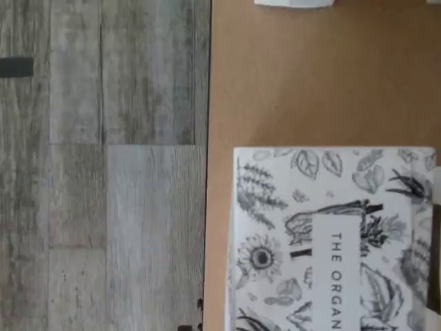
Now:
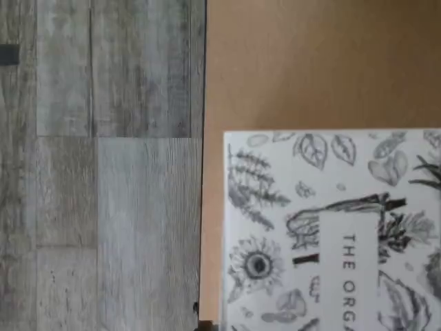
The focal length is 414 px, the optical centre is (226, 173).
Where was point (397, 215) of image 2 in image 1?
[376, 217]
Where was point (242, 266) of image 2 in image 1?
[248, 259]
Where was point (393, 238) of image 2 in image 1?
[372, 236]
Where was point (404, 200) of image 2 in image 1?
[381, 205]
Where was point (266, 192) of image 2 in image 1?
[268, 198]
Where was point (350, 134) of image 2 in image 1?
[337, 151]
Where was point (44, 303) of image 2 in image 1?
[55, 301]
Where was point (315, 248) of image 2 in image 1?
[308, 244]
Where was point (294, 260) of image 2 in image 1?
[291, 254]
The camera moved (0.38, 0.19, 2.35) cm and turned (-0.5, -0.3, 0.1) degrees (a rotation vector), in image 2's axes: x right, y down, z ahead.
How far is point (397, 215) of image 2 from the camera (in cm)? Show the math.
In image 1: (376, 217)
Lens distortion: small
Corrected for the turn = (376, 217) rotated by (0.5, 0.3, -0.1) degrees = (378, 213)
Shift in x = 378 - 397 = -19 px
Pixels from centre = 378 - 226 = 152 px
Depth = (focal length × move right - pixels from centre × move ahead) / shift = (414 × 0.38 - 152 × 2.35) / (-19) = (157.32 - 357.2) / (-19) = -199.88 / (-19) = 10.5 cm
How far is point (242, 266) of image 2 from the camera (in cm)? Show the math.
In image 1: (248, 259)
Lens distortion: small
Corrected for the turn = (248, 259) rotated by (0.5, 0.3, -0.1) degrees = (250, 255)
Shift in y = 255 - 266 = -11 px
Pixels from centre = 255 - 173 = 82 px
Depth = (focal length × move down - pixels from centre × move ahead) / shift = (414 × 0.19 - 82 × 2.35) / (-11) = (78.66 - 192.7) / (-11) = -114.04 / (-11) = 10.4 cm
